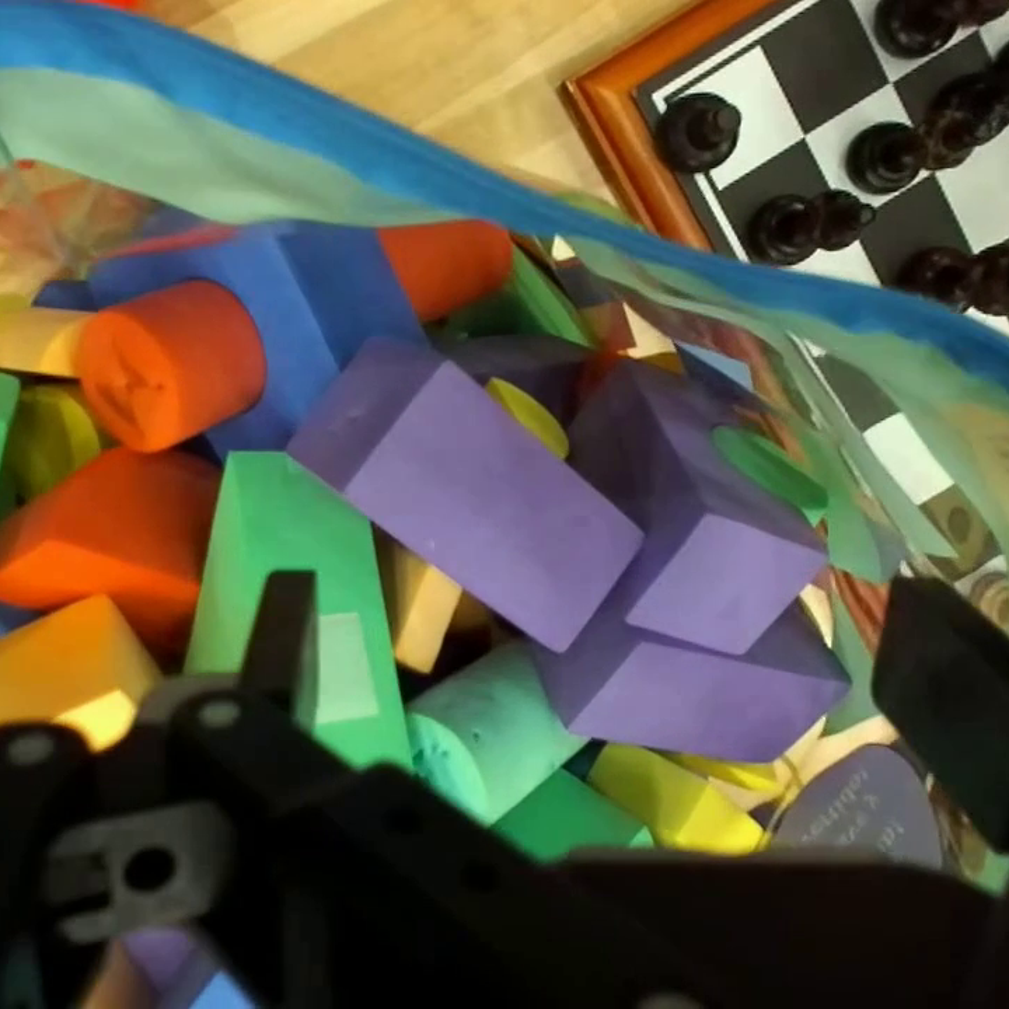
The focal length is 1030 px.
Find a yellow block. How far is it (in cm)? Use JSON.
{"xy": [678, 800], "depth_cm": 28.4}
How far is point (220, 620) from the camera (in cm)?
24.7
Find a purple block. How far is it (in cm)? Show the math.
Pixel: (474, 491)
Opposite edges: (335, 378), (606, 594)
Size in pixels = sqrt((606 - 335)**2 + (594 - 378)**2) = 347 px
Physical size ~ 8.2 cm
Depth = focal length * physical size / size in pixels = 1030 * 8.2 / 347 = 24.3 cm
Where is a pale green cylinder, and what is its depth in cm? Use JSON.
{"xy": [496, 728], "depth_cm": 26.1}
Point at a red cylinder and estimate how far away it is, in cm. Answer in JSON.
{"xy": [170, 365], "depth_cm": 24.0}
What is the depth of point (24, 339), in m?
0.267
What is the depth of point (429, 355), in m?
0.224
